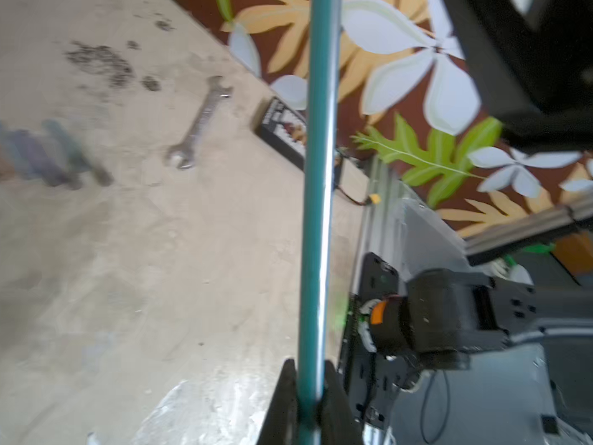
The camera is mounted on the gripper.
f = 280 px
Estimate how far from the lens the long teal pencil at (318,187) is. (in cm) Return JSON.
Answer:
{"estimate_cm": 6.6}
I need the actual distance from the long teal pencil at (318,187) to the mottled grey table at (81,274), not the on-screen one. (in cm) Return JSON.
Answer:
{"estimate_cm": 24.0}
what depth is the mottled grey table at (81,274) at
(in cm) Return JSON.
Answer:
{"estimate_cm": 22.7}
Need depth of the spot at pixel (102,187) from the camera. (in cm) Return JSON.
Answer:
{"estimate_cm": 25.6}
